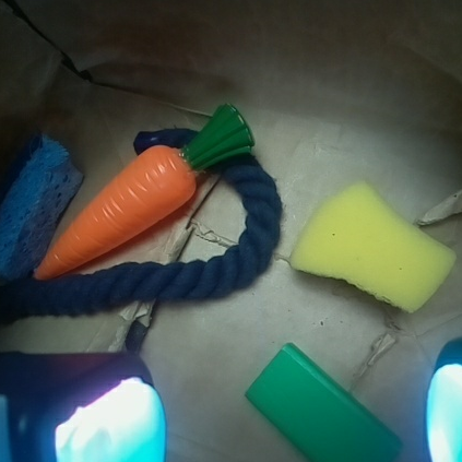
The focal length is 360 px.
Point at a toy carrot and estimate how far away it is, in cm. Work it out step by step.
Position in the image: (127, 210)
Edges: (120, 172), (158, 221)
Span in the image = √((158 − 120)² + (221 − 172)²) = 62 px
True span ≈ 2.8 cm
Depth = focal length × true span / span in the image = 360 × 2.8 / 62 = 16.3 cm
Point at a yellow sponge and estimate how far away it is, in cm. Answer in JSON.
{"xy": [372, 247], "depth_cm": 13.4}
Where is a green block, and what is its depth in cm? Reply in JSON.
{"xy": [321, 421], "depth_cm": 14.4}
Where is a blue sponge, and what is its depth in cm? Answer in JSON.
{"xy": [27, 204], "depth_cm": 16.3}
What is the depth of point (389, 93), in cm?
16.3
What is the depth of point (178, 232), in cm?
17.4
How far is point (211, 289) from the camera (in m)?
0.158
